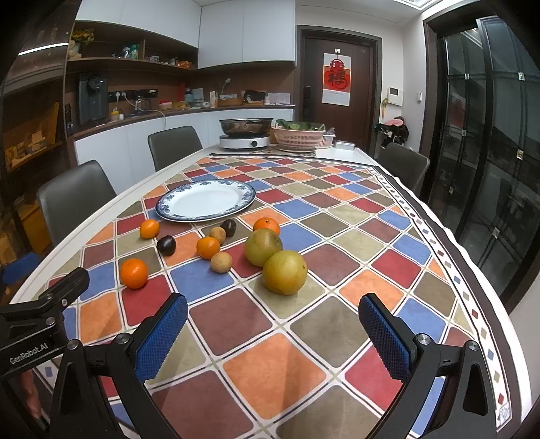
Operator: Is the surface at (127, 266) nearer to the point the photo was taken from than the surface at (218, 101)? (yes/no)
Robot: Yes.
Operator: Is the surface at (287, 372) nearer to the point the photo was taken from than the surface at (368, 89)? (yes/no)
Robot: Yes.
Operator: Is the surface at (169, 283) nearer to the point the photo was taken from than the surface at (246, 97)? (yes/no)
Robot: Yes.
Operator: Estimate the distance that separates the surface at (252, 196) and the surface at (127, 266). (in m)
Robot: 0.280
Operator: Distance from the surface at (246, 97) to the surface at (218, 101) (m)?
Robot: 0.310
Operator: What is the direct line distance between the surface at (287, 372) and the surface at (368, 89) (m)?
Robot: 2.720
